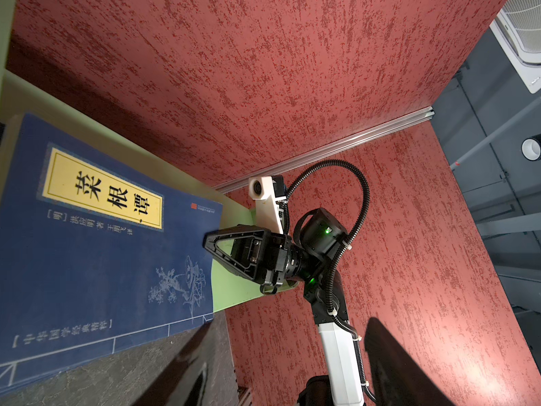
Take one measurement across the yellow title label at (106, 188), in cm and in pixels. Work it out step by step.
Physical span ≈ 3.0 cm
Endpoints: (99, 212), (111, 173)
Apparent span = √((111 - 99)² + (212 - 173)²) = 41 px
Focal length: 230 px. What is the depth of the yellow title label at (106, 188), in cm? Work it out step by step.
Distance from the camera = focal length × physical span / apparent span = 230 × 3.0 / 41 = 16.8 cm
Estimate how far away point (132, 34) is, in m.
0.344
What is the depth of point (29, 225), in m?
0.130
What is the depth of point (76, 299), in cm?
14.3
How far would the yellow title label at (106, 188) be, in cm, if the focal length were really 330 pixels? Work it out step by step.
Distance from the camera = focal length × physical span / apparent span = 330 × 3.0 / 41 = 24.1 cm
